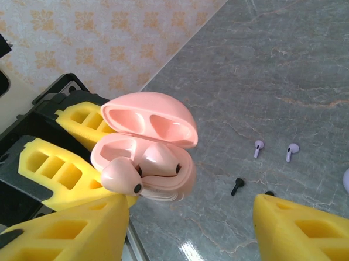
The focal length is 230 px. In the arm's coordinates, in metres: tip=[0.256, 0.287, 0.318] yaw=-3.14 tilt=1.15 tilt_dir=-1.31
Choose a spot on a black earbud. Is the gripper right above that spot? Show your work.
Black earbud: at (237, 185)
Where the gripper would land: (299, 258)
Offset right in the image ≈ -0.072 m
Offset up in the image ≈ 0.110 m
Image right, in the arm's axes = (cos(yaw), sin(yaw)) = (cos(-3.14), sin(-3.14)) = (-1.000, -0.002)
Image up, in the arm's axes = (-sin(yaw), cos(yaw)) = (0.002, -1.000)
Move = offset right × image right + offset up × image up = -0.072 × (-1.000, -0.002) + 0.110 × (0.002, -1.000) = (0.072, -0.110) m
Goal = tip + move = (0.256, 0.287) + (0.072, -0.110) = (0.328, 0.177) m
Length of the move = √(0.072² + (-0.110)²) = 0.131 m
Lined up (within 0.02 m)? 0.131 ≥ 0.02, so no
